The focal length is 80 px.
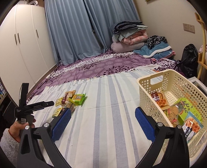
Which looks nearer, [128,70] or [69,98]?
[69,98]

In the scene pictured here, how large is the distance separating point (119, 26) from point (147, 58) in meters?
0.602

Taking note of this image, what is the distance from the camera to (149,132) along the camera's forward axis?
0.213 ft

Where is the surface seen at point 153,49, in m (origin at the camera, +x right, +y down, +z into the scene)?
(0.670, -0.479, 0.828)

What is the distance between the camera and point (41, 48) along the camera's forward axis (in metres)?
0.943

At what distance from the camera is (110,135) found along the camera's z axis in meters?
0.208

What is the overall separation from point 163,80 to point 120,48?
3.510 feet

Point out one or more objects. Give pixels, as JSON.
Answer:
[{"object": "basket", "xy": [147, 93]}]

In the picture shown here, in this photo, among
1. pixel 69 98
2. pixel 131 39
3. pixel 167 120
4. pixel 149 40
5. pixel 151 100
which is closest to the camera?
pixel 167 120

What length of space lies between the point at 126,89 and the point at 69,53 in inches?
54.25

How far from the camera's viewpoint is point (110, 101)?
0.336 metres

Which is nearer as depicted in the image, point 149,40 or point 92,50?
point 149,40

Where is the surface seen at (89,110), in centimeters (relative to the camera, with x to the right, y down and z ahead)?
(-5.9, 10.7, 31.9)

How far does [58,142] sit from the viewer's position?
20.3cm

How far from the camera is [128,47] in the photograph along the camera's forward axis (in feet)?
3.621

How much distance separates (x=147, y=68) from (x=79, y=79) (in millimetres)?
683

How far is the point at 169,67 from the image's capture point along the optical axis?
58.6 cm

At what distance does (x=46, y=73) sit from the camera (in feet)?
3.656
